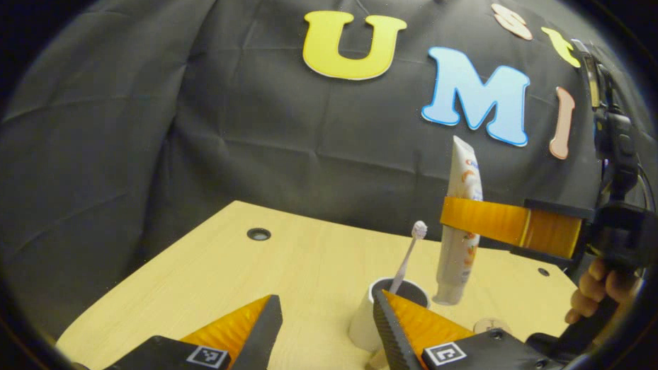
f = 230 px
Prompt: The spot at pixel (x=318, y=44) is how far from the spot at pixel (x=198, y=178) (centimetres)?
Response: Somewhere around 73.7 cm.

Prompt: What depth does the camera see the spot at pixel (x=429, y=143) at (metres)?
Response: The depth is 0.680 m.

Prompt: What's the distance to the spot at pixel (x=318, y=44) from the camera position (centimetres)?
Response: The camera is 64.9 cm from the spot at pixel (x=318, y=44).

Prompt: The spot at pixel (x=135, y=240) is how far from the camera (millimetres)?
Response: I'd estimate 679 mm.

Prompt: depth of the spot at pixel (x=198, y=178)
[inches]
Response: Roughly 32.0 in from the viewpoint.

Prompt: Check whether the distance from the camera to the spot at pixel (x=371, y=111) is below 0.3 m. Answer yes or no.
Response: No.

